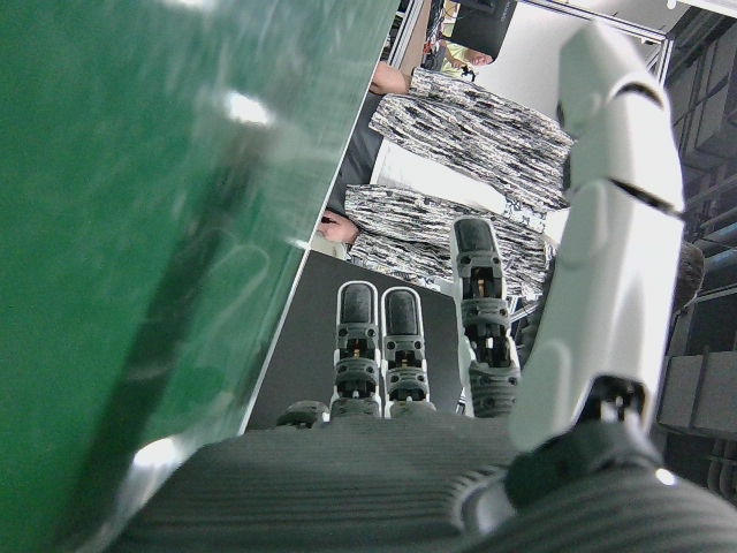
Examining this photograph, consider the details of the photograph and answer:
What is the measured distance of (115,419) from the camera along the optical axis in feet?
0.34

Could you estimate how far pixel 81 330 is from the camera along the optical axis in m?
0.08

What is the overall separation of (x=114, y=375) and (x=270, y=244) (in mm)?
88

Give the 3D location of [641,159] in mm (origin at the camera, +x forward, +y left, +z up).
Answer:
(85, -43, 19)

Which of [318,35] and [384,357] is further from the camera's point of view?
[384,357]

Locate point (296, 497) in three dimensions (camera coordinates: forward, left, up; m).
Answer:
(0.085, 0.012, -0.034)

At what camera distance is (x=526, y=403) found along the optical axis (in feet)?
0.27

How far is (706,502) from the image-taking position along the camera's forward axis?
0.07 m

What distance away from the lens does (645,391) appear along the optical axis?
0.08 m

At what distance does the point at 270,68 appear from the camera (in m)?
0.12

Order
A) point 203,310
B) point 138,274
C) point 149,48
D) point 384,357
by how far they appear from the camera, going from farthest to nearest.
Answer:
1. point 384,357
2. point 203,310
3. point 138,274
4. point 149,48

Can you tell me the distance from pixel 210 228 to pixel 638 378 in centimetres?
8.9

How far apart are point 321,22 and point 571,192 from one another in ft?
0.30

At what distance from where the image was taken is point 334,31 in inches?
6.33

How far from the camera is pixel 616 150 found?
8.6cm

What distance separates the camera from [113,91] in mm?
69

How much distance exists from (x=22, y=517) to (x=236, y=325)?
0.305 ft

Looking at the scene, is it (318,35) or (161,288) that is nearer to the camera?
(161,288)

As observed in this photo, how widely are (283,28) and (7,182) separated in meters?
0.08

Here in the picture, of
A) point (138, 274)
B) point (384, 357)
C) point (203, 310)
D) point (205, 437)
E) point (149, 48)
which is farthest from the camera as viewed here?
point (384, 357)

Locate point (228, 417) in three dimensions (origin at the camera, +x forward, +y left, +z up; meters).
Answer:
(0.217, 0.058, -0.056)

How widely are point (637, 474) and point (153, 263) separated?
0.277ft

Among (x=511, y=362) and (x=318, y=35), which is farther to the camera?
(x=511, y=362)
